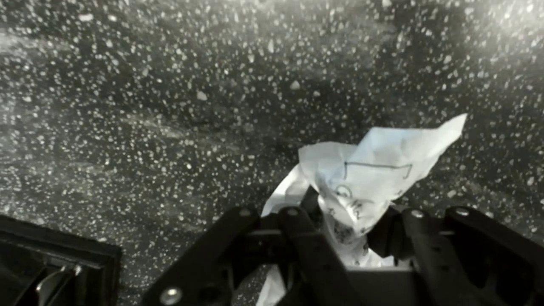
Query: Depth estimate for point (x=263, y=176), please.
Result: Point (x=263, y=176) sits about 170 mm away.
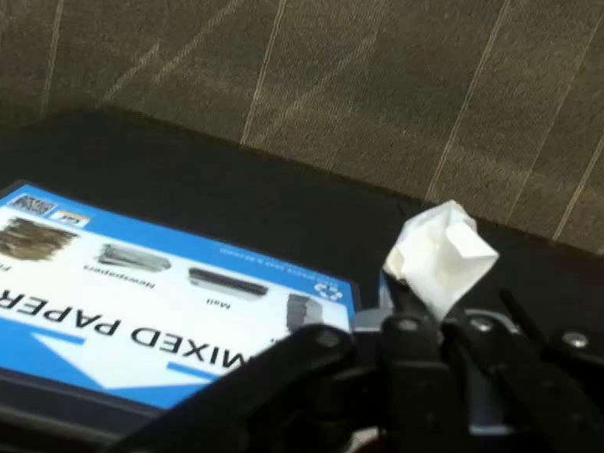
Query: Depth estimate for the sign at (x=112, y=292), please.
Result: The sign at (x=112, y=292) sits about 347 mm away.
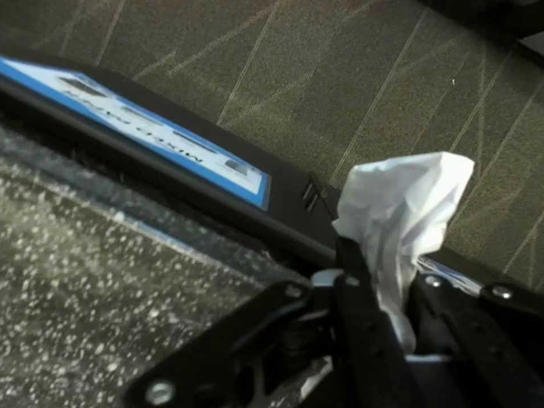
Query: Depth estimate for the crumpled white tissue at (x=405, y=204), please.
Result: The crumpled white tissue at (x=405, y=204) sits about 143 mm away.
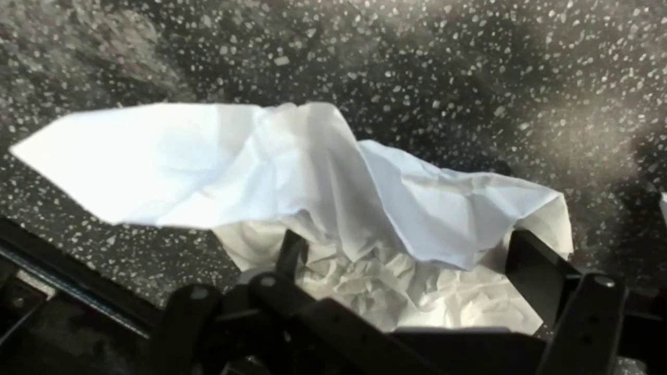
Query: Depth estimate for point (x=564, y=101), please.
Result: Point (x=564, y=101) sits about 148 mm away.
